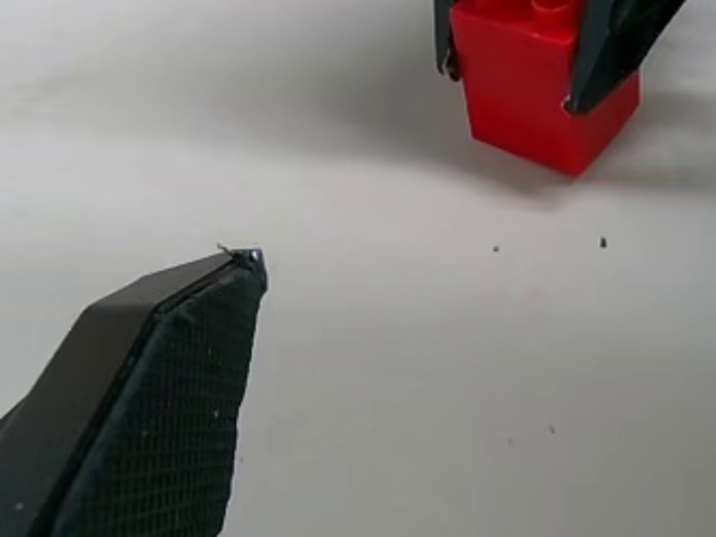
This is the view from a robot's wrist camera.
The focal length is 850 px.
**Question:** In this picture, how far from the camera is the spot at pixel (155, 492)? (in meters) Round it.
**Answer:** About 0.07 meters from the camera.

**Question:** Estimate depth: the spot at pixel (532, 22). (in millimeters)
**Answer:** Depth: 168 millimeters.

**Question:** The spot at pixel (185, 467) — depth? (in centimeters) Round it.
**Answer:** About 8 centimeters from the camera.

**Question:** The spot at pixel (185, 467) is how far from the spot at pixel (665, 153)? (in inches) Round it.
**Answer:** Close to 6 inches.

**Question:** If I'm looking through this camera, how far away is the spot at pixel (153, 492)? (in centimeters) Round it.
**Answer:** About 7 centimeters from the camera.

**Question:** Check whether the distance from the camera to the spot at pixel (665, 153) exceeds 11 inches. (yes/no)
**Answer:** no

